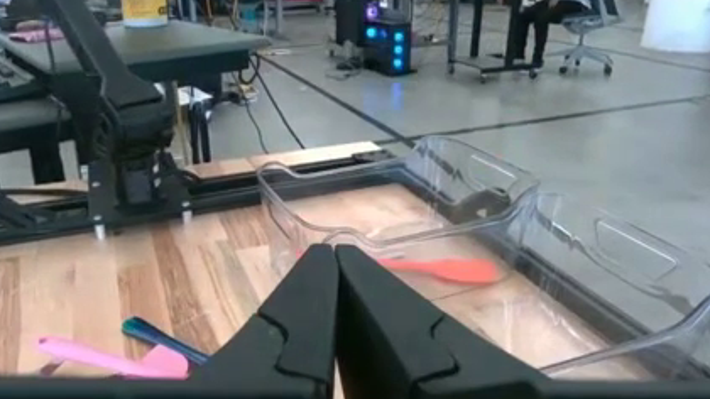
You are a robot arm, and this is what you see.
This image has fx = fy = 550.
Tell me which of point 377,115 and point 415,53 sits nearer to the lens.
point 377,115
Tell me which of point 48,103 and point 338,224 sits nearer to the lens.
point 338,224
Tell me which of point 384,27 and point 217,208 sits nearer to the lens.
point 217,208
